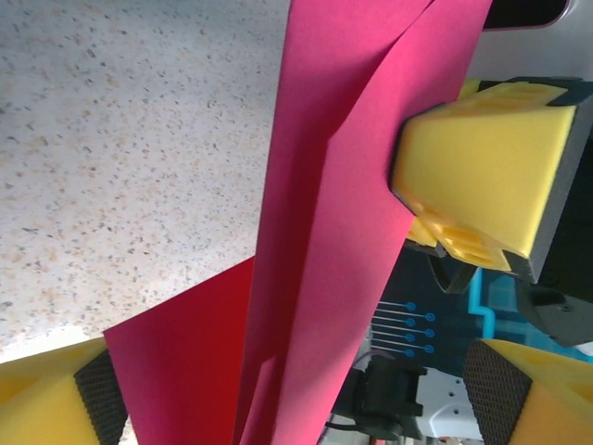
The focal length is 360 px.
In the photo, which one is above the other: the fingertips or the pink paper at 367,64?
the pink paper at 367,64
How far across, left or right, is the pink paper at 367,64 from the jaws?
11 mm right
